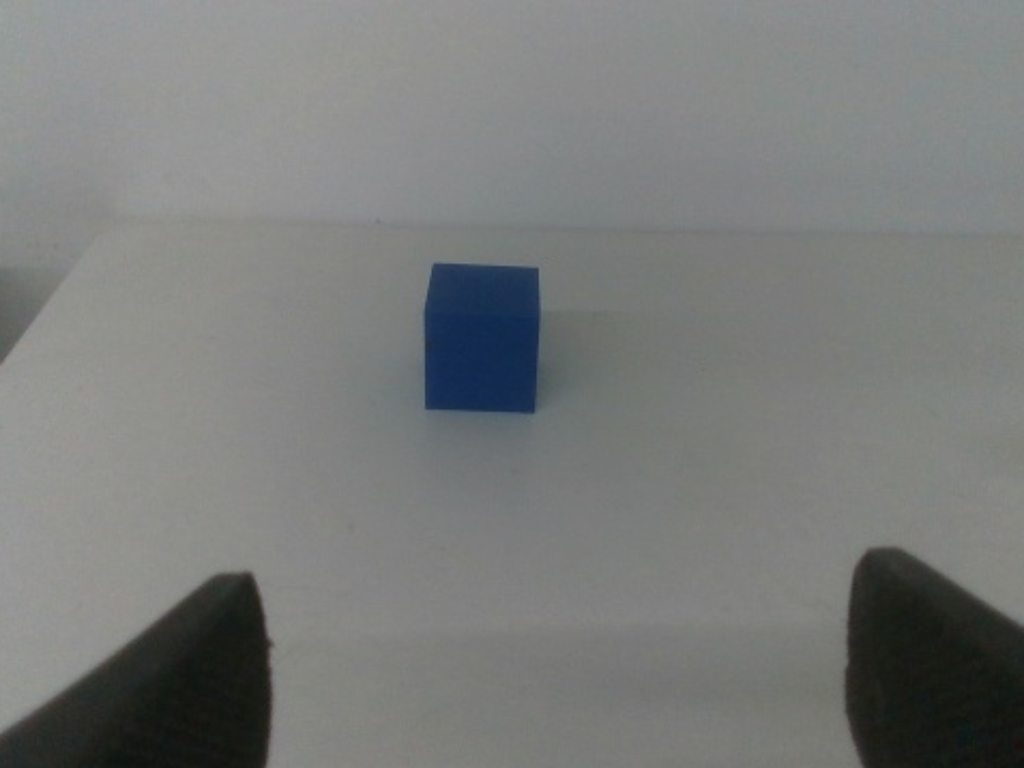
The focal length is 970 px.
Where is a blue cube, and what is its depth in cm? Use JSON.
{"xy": [484, 337], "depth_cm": 41.5}
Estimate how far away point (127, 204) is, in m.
0.601
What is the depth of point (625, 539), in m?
0.371
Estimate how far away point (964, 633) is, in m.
0.093
